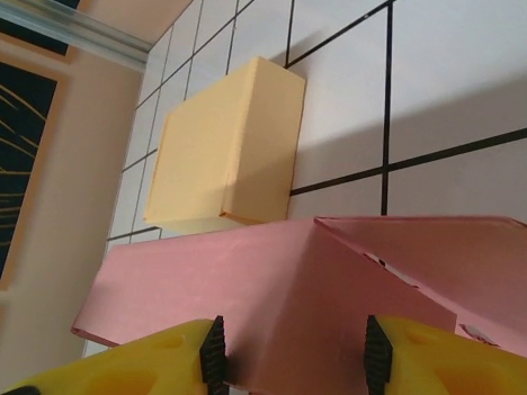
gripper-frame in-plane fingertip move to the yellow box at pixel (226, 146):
4 centimeters to the left; 3 centimeters down
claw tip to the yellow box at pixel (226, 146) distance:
19 centimeters
